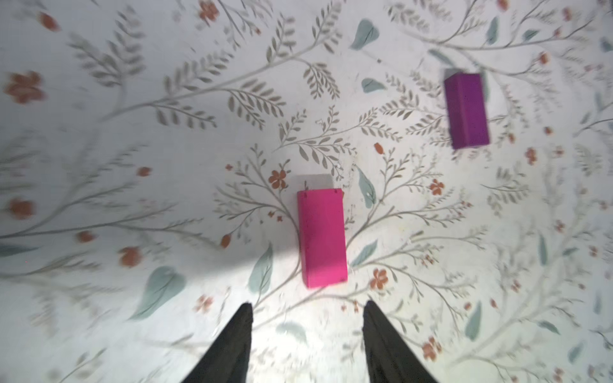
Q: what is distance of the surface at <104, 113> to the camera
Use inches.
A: 4.8
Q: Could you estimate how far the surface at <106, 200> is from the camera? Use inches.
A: 4.8
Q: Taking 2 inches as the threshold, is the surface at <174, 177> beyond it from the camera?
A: Yep.
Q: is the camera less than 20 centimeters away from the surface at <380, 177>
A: Yep.
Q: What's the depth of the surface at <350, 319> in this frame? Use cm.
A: 15.7
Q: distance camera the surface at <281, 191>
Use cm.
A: 14.8
